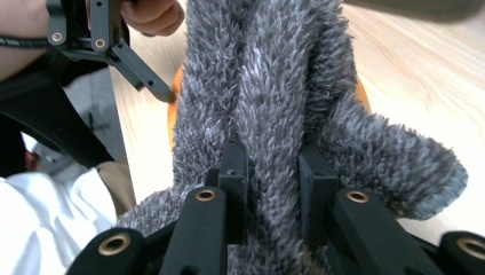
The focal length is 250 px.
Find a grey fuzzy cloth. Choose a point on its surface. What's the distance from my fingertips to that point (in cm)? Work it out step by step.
Where the fingertips would meet: pixel (262, 152), depth ≈ 11.2 cm
Grey fuzzy cloth: pixel (275, 86), depth ≈ 7.9 cm
Forward = object depth - fingertip depth = 7.9 - 11.2 = -3.3 cm
Right of the fingertips ≈ 0.2 cm
Down from the fingertips ≈ -2.3 cm
Straight-line distance = √(forward² + right² + down²) = √((-3.3)² + 0.2² + (-2.3)²) = 4.0 cm
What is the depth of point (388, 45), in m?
0.231
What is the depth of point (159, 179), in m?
0.225
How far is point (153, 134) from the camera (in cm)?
25.5
